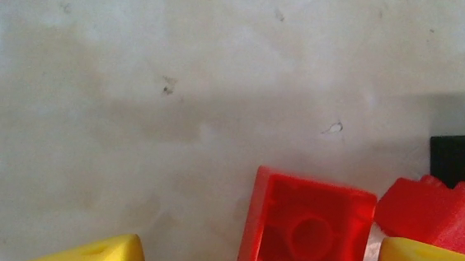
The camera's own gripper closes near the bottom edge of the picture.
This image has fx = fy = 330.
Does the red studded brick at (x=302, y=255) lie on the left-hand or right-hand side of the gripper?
Pretty sure it's right.
